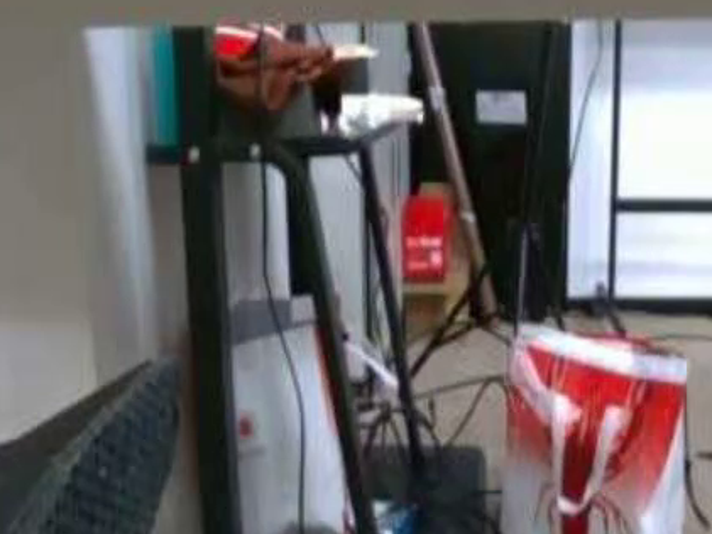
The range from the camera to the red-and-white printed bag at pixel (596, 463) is 1285mm.
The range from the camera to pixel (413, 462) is 1573mm.
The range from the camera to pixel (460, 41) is 2838mm.
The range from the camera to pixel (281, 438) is 1181mm.
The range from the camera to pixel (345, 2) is 733mm.
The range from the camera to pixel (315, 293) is 1039mm.
